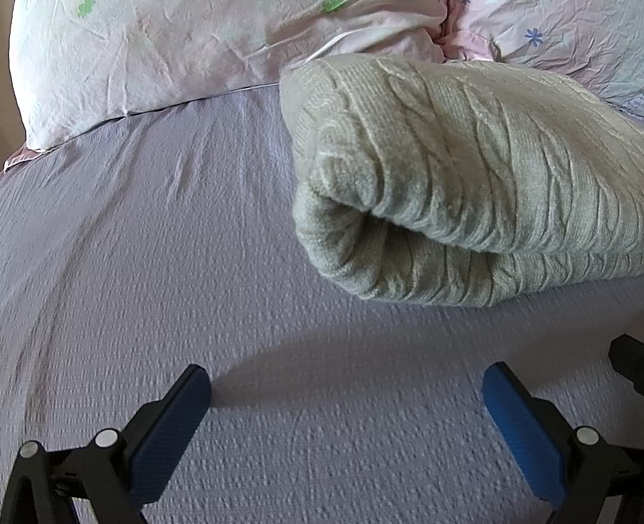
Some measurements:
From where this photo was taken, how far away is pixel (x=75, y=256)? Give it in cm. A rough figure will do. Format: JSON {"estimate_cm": 17}
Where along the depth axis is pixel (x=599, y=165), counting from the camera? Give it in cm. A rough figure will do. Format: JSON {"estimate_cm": 10}
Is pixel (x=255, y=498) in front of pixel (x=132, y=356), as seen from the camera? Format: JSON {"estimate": true}
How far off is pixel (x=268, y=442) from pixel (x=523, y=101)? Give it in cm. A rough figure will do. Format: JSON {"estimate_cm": 16}
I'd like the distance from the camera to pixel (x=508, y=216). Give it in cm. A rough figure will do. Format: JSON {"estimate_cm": 9}
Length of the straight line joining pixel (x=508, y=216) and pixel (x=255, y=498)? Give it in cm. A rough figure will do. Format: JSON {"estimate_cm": 12}
